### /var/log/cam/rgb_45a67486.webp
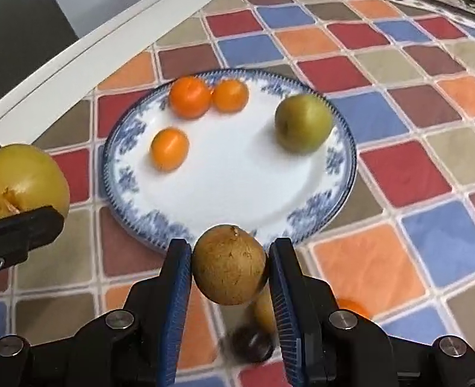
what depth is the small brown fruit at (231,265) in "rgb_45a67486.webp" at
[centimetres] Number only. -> 11.7
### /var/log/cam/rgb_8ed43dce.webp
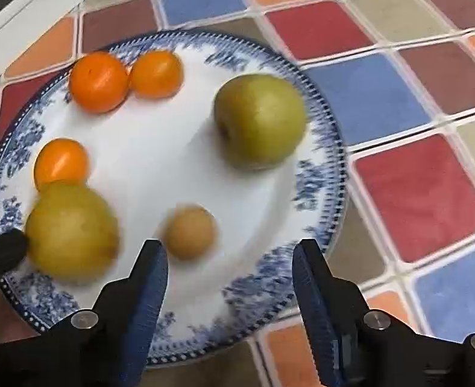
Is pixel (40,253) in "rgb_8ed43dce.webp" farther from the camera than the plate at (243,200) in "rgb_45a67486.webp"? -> No
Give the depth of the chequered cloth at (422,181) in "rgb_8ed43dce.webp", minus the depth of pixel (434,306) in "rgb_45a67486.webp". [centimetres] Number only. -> -3.7
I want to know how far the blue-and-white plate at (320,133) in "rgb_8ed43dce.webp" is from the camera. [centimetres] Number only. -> 19.7
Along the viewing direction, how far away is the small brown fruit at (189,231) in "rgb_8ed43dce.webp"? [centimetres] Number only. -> 16.6
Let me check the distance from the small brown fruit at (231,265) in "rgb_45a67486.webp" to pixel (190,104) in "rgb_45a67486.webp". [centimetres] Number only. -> 24.0
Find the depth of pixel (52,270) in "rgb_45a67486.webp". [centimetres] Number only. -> 25.8
